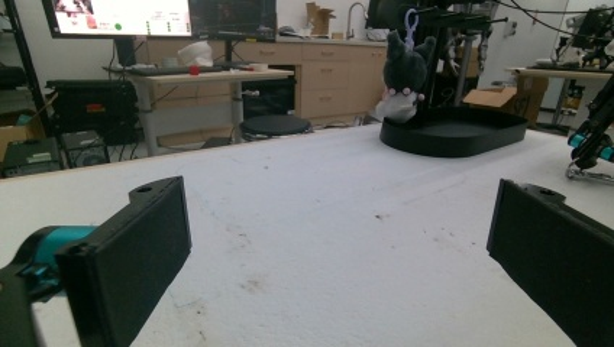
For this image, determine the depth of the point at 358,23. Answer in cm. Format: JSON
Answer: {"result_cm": 322.1}
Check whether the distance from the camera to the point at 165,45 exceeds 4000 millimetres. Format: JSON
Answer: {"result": false}
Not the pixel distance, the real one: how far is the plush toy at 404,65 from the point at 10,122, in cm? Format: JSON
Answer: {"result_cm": 250.6}
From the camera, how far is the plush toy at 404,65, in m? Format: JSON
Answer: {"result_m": 0.460}
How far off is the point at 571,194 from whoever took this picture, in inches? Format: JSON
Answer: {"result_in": 12.8}
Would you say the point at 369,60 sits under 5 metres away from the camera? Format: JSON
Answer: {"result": true}
